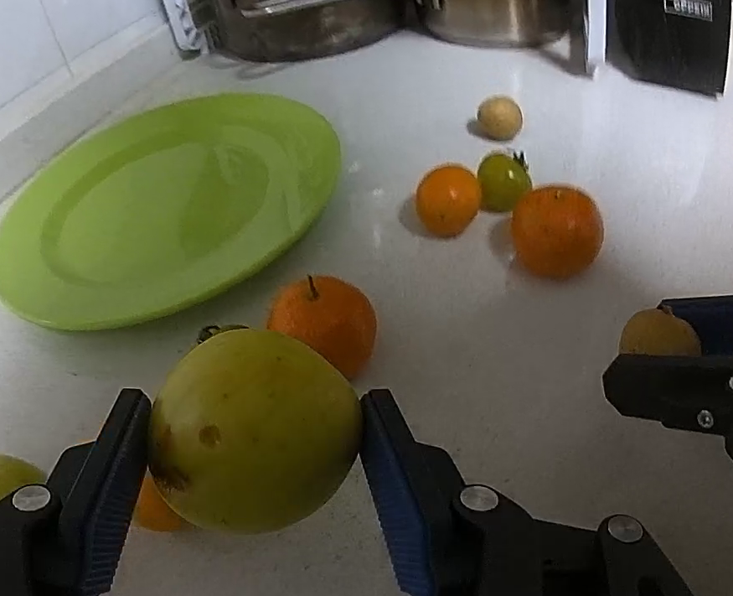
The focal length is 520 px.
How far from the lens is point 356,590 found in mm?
144

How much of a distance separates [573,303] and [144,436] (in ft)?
0.594

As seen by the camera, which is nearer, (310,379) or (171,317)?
(310,379)

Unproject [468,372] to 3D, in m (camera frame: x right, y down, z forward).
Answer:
(0.040, 0.029, 0.197)

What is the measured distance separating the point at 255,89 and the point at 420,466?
1.256 feet

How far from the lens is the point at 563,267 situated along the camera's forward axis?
212 mm

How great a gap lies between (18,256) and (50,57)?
8.87 inches

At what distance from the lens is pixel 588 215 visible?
20.6cm

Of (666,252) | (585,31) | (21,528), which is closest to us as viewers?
(21,528)

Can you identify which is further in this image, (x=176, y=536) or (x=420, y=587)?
(x=176, y=536)

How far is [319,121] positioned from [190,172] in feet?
0.295

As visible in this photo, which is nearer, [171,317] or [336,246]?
[171,317]

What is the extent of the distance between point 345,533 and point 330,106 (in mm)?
297

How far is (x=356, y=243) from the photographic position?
0.832ft

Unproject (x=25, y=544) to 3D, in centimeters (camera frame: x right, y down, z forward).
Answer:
(-4.8, 3.8, 5.7)

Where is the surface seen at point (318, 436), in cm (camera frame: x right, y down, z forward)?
(-0.9, 2.9, 10.3)

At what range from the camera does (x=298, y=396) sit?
0.104 m

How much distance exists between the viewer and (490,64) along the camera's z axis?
1.269ft

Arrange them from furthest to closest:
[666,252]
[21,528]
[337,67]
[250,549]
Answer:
1. [337,67]
2. [666,252]
3. [250,549]
4. [21,528]

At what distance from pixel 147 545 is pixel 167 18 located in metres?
0.505

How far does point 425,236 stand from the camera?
251 mm

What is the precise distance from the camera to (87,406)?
0.650ft

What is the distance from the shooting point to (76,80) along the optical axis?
376 millimetres
